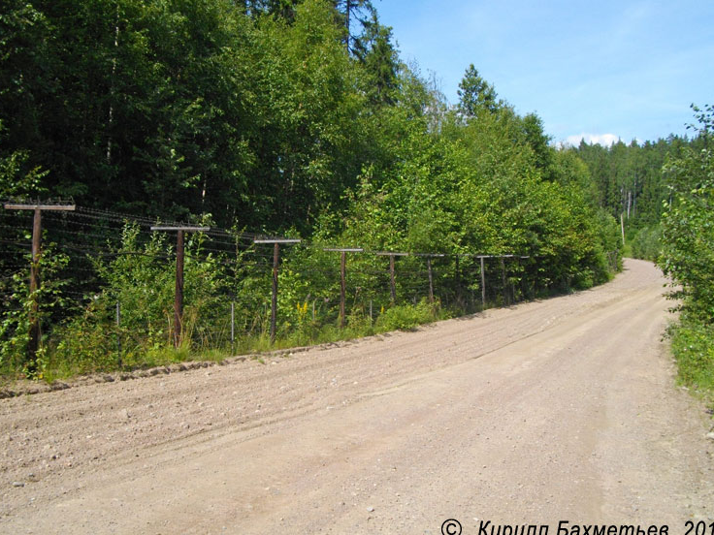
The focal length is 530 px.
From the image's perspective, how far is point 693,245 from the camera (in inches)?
363

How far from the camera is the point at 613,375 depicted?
1022 centimetres

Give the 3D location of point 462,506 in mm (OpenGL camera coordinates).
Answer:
(871, -1979, -4403)

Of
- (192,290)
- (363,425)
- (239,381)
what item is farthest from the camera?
(192,290)

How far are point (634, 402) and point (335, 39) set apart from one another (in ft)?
66.6

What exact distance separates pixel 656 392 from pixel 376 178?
657 inches

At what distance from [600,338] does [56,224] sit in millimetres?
14207

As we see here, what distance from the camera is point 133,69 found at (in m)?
13.4

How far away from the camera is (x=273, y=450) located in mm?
5559

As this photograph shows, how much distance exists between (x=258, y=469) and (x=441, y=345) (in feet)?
27.9

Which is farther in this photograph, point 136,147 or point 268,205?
point 268,205

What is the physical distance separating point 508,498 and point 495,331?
37.7 feet

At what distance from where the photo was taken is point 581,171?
57531mm

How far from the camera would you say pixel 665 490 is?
4923 mm

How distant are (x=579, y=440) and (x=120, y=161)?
522 inches

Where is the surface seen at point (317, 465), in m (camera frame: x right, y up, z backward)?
(-0.38, -1.94, -5.18)

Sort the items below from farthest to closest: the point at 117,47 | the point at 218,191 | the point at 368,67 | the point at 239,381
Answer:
the point at 368,67, the point at 218,191, the point at 117,47, the point at 239,381

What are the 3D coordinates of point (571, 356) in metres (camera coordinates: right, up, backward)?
(4.87, -2.01, -12.04)

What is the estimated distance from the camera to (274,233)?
1848 cm

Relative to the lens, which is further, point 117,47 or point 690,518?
point 117,47

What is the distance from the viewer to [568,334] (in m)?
15.5

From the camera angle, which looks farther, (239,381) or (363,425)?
(239,381)

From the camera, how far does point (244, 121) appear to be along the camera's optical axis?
16861 millimetres
